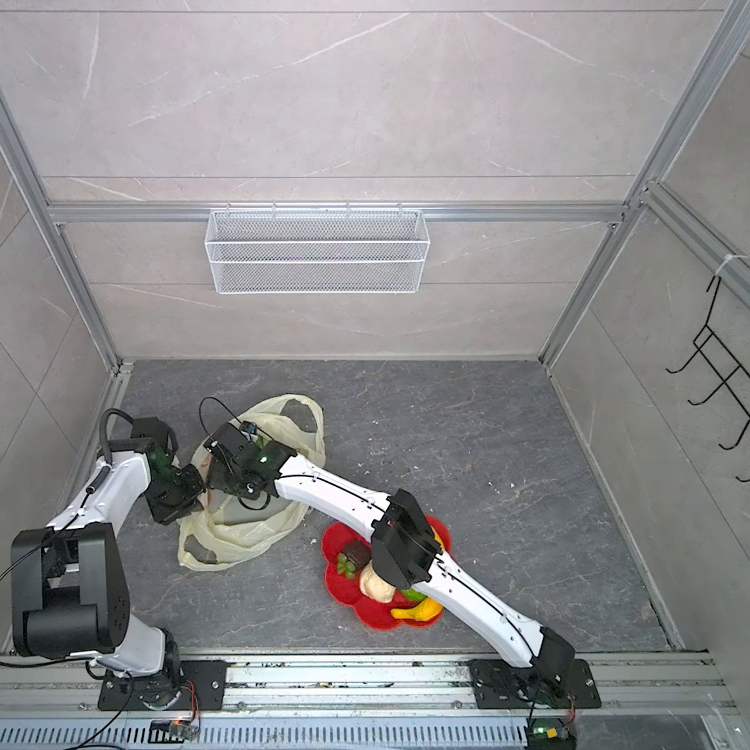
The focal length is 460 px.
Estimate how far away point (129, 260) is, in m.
1.038
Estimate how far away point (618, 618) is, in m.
0.823
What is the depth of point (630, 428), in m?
0.987
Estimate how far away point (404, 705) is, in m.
0.742
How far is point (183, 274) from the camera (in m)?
1.062
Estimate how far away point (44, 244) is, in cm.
96.1
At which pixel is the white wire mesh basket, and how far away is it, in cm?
(244, 258), 95.2 cm
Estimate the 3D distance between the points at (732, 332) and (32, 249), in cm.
127.5
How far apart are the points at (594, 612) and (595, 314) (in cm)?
66.7
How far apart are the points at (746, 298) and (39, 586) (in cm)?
100.3
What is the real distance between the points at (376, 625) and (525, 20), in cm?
100.8
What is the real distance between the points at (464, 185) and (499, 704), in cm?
93.4
